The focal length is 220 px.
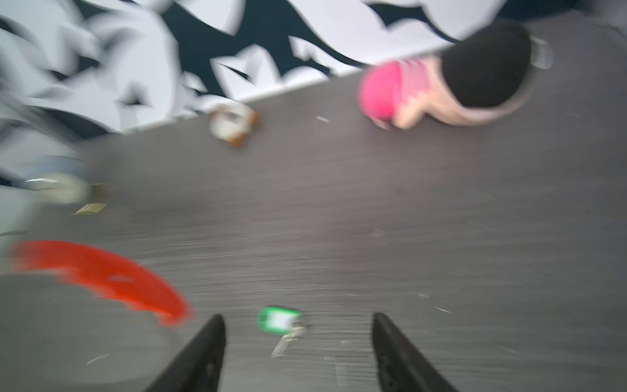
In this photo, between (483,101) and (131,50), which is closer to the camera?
(483,101)

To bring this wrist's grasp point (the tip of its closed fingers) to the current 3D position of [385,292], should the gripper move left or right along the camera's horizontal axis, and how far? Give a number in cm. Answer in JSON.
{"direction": "right", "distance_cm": 8.9}

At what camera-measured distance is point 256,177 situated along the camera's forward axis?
1.173ft

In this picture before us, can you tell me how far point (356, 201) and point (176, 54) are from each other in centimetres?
46.6

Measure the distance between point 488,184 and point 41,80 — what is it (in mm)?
884

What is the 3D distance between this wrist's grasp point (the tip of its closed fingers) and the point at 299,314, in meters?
0.16

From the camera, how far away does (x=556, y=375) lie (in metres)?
0.17

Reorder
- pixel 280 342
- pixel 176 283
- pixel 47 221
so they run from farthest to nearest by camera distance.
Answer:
pixel 47 221 → pixel 176 283 → pixel 280 342

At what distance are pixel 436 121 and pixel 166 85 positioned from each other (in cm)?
56.0

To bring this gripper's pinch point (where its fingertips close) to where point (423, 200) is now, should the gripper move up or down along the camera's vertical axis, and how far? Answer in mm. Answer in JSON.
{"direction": "up", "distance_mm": 48}

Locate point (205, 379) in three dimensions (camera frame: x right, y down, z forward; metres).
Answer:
(-0.033, 0.059, 0.077)

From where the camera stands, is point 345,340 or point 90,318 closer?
point 345,340

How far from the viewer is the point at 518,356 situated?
0.18 metres

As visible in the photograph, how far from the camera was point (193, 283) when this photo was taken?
0.973 feet

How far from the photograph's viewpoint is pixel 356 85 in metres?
0.40

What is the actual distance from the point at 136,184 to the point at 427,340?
1.753 ft

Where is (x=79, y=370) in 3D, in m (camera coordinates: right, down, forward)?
(-0.286, 0.211, 0.285)

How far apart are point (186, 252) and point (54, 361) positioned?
0.22 m

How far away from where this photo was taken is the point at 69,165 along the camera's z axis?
42.2 cm

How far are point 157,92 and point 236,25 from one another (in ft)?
0.85

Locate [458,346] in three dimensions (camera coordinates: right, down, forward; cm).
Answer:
(13.8, 11.9, 18.9)

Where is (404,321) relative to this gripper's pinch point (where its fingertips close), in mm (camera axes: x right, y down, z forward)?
(101, 59, 114)

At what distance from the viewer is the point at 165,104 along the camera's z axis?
0.55 metres

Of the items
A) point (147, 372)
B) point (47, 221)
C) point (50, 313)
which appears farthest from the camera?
point (47, 221)

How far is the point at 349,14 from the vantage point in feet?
1.27

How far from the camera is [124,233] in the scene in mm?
387

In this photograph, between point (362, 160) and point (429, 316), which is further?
point (362, 160)
